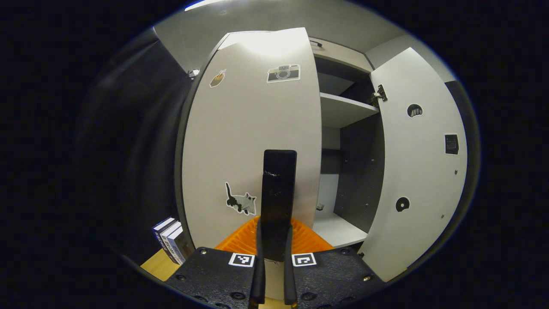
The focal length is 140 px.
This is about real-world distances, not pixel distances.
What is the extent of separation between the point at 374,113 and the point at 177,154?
20.92 inches

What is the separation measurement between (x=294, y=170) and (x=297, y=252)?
0.267 feet

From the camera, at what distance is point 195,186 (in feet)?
0.751

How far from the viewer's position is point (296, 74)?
22.6cm

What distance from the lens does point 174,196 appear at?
65.0 cm

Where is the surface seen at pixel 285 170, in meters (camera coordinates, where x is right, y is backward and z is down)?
(0.010, -0.127, 0.015)

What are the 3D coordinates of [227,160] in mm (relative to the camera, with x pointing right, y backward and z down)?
(-83, -232, 9)

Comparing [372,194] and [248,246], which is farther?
[372,194]

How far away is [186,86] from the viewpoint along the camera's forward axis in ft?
2.442

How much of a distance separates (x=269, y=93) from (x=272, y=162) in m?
0.170

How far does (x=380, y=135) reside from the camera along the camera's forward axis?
30.4cm

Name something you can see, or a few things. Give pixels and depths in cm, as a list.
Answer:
- shoe cabinet [348,110]: 34.7 cm

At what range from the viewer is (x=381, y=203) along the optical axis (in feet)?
0.882

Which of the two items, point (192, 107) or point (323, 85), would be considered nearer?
point (192, 107)

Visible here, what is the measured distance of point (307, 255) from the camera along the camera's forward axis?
0.064 meters

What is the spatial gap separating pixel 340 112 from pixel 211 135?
371 millimetres

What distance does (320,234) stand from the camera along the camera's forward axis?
36.0cm

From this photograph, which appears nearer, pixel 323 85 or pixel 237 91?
pixel 237 91
